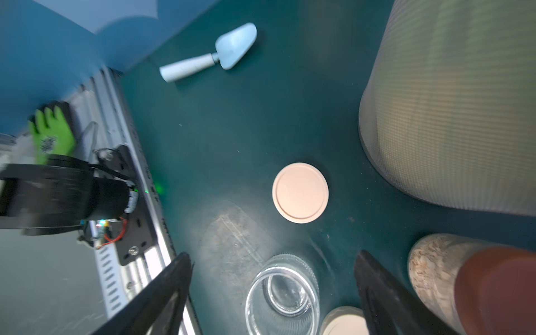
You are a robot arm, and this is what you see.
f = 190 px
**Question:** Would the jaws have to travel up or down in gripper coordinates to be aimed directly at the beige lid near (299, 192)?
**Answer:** Down.

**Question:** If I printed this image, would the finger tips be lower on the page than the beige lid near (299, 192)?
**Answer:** Yes.

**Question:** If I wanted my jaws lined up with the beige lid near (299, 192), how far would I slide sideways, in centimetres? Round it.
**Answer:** 4 centimetres right.

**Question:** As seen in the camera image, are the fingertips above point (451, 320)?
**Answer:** Yes.

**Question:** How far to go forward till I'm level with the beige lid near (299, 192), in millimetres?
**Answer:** Roughly 159 millimetres.

